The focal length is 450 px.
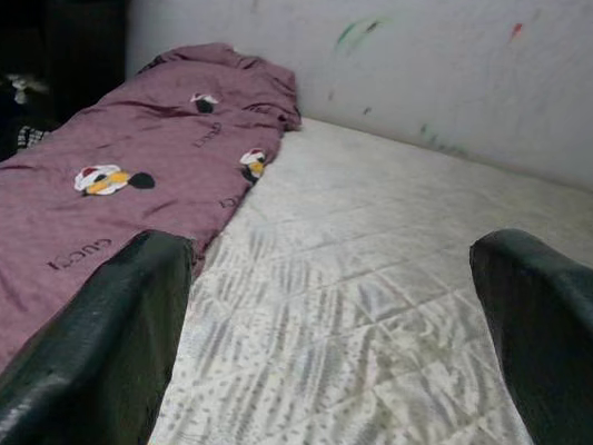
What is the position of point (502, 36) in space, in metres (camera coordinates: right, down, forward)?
(0.557, -0.505, 1.220)

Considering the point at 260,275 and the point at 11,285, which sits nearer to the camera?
the point at 11,285

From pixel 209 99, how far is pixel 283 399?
0.85 meters

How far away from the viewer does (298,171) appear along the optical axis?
1056 mm

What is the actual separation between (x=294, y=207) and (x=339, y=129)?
0.53 meters

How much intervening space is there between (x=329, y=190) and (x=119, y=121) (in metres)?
0.50

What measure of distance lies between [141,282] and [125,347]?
0.037 feet

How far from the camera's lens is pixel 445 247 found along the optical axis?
904 millimetres

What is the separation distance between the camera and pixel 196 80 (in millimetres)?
1204

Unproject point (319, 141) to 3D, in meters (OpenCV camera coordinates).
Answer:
(0.064, -0.220, 1.237)

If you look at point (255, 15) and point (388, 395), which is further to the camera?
point (255, 15)

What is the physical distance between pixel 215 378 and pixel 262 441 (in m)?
0.09

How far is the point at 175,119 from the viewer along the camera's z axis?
107.5cm

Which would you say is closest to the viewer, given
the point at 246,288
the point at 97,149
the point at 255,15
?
the point at 246,288

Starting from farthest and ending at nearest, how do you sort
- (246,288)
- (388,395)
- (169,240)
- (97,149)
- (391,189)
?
(391,189) → (97,149) → (246,288) → (388,395) → (169,240)

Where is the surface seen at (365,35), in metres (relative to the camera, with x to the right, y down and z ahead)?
(0.195, -0.529, 1.275)

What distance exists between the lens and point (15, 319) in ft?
1.75

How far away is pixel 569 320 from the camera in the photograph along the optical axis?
0.228 feet

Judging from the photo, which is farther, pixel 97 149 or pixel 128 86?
pixel 128 86

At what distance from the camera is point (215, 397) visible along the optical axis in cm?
51.7

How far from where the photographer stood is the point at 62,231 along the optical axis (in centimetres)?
68.5

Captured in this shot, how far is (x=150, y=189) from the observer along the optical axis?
828mm

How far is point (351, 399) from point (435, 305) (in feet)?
0.85
